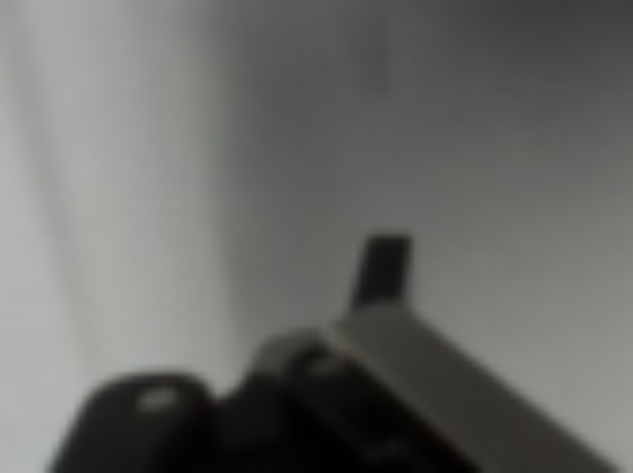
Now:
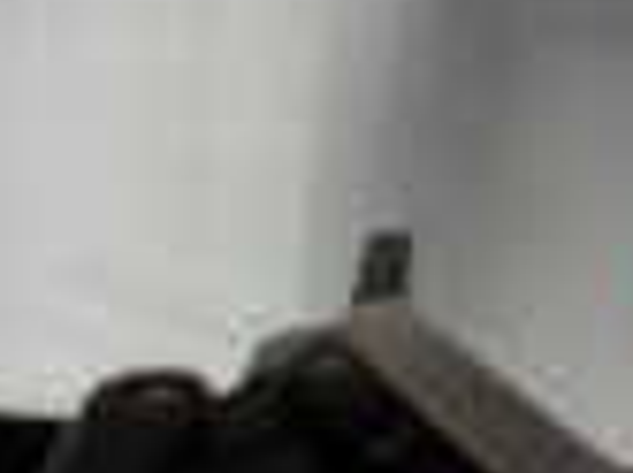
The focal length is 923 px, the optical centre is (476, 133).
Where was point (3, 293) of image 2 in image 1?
hidden
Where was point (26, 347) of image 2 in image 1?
out of view
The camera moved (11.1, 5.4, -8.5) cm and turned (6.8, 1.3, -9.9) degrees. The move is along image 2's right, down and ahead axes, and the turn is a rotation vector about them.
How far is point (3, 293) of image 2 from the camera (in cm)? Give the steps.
Match in image 1: hidden, so can't triangulate
Depth ≈ 32.5 cm
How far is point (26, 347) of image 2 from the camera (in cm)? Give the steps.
Match in image 1: out of view, so can't triangulate
Depth ≈ 33.0 cm
